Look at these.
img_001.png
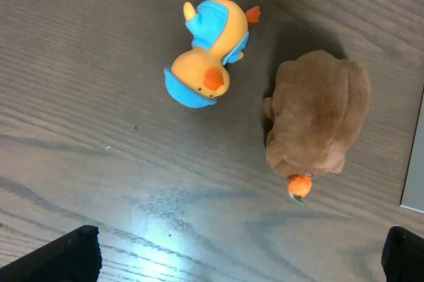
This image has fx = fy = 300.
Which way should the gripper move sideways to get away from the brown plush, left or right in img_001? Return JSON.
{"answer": "left"}
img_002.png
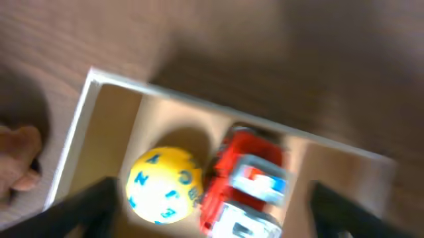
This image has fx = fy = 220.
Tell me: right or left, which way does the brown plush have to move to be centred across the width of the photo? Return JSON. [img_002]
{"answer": "right"}
